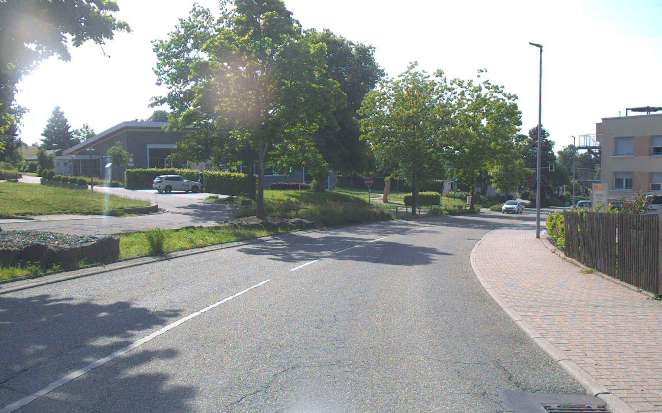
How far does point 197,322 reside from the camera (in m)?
7.43

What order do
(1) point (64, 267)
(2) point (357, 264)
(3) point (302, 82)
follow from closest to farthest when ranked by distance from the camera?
1. (1) point (64, 267)
2. (2) point (357, 264)
3. (3) point (302, 82)

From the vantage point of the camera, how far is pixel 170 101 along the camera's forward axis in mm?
43635

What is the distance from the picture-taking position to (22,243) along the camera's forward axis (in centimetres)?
1217

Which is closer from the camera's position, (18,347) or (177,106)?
(18,347)

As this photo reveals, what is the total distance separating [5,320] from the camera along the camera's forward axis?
24.4 ft

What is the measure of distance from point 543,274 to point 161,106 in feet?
118

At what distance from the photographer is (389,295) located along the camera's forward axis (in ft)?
32.0

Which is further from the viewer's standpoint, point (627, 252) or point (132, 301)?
point (627, 252)

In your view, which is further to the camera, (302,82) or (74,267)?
(302,82)

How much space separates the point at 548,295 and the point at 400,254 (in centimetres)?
805

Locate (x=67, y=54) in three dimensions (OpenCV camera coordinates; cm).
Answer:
(-641, -352, 1421)

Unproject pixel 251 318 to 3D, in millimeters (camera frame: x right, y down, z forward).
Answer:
(-1057, 1421, 7764)

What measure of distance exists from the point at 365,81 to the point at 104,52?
152 ft

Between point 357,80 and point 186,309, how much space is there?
53100 mm

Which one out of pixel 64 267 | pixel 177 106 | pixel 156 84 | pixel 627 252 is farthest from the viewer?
pixel 156 84

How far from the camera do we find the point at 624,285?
10424 mm

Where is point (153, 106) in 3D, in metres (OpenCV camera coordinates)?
(-13.09, -7.05, 43.12)

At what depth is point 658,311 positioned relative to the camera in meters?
8.03

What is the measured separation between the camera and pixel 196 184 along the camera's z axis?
55693mm

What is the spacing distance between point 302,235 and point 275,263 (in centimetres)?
992

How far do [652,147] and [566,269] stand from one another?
4275 centimetres

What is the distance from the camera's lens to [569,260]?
14.8m
